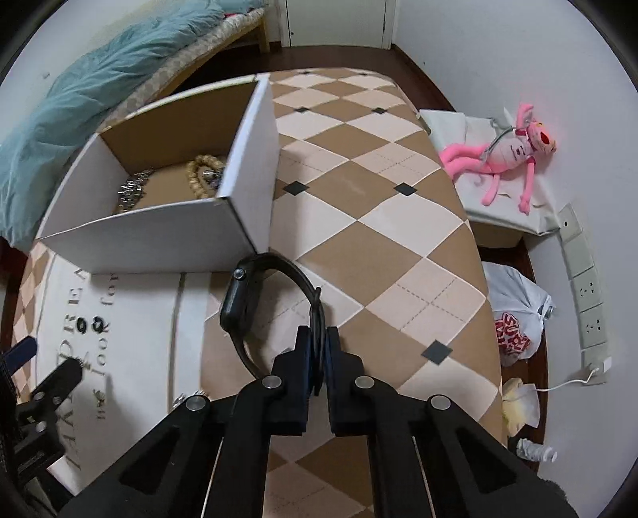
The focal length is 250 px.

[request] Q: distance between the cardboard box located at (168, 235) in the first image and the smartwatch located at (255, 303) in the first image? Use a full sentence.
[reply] A string stretched from the cardboard box located at (168, 235) in the first image to the smartwatch located at (255, 303) in the first image would measure 6.2 cm.
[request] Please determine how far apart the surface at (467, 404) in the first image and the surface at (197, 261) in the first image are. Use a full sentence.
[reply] distance from the surface at (467, 404) in the first image to the surface at (197, 261) in the first image is roughly 17.9 cm
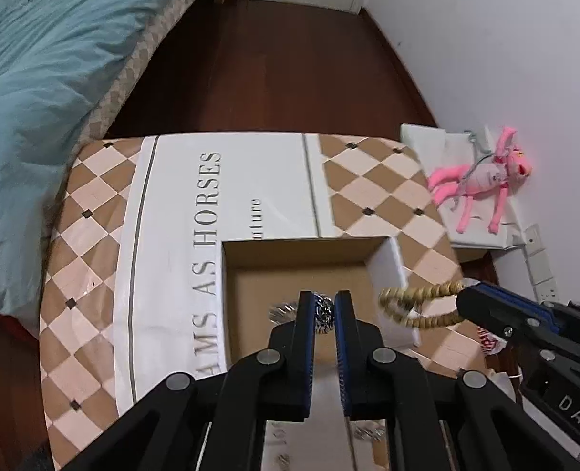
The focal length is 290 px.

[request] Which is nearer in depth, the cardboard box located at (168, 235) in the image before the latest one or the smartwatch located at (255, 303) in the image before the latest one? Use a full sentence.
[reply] Between the cardboard box located at (168, 235) in the image before the latest one and the smartwatch located at (255, 303) in the image before the latest one, the one closer to the camera is the cardboard box.
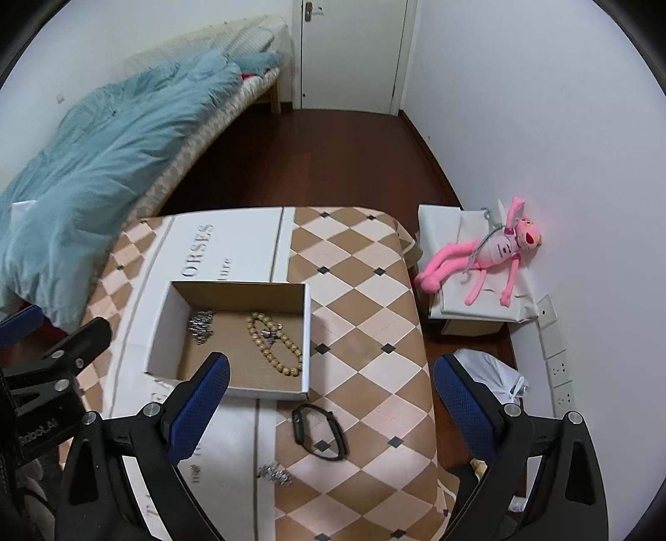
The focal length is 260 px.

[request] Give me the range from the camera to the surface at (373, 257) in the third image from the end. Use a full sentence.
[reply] The surface at (373, 257) in the third image from the end sits 15.1 cm from the camera.
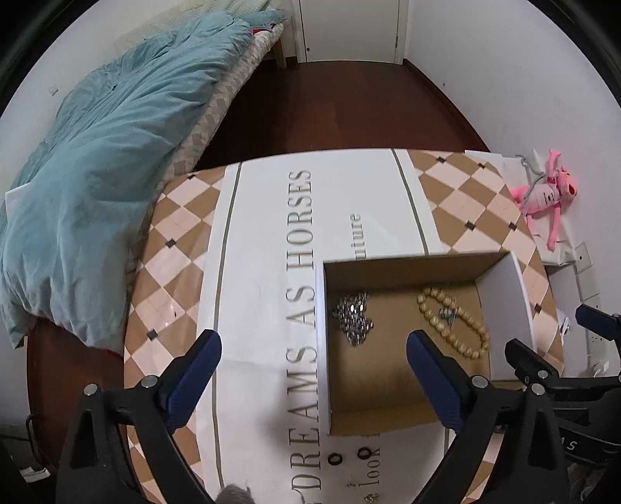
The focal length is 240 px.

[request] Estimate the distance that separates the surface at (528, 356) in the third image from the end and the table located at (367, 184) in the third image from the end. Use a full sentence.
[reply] The table located at (367, 184) in the third image from the end lies at a distance from the surface at (528, 356) in the third image from the end of about 34.9 cm.
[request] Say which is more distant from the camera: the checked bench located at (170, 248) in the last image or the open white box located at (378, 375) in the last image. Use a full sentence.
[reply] Of the checked bench located at (170, 248) in the last image and the open white box located at (378, 375) in the last image, the more remote from the camera is the checked bench.
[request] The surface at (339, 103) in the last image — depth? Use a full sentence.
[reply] Relative to the camera, the surface at (339, 103) in the last image sits at a depth of 114.2 cm.
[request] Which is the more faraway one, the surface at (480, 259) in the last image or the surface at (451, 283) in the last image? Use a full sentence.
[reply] As for the surface at (480, 259) in the last image and the surface at (451, 283) in the last image, the farther away is the surface at (451, 283) in the last image.
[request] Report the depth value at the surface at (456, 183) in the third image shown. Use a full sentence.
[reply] From where the picture was taken, the surface at (456, 183) in the third image shown is about 110.8 cm away.
